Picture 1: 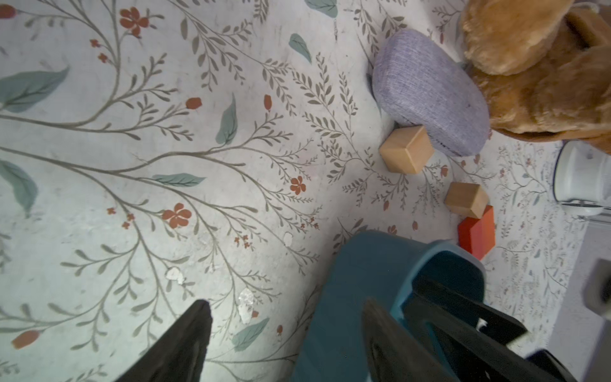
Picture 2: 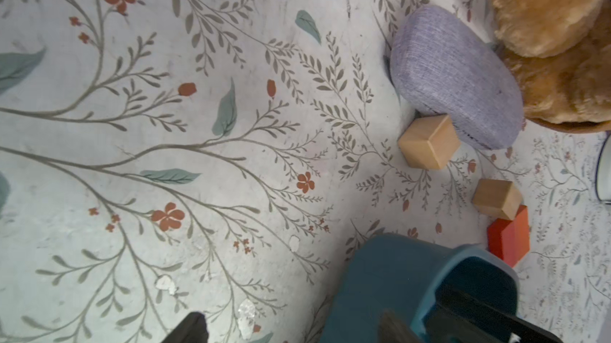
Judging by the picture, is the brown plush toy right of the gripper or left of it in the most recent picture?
right
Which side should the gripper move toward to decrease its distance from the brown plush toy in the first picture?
right
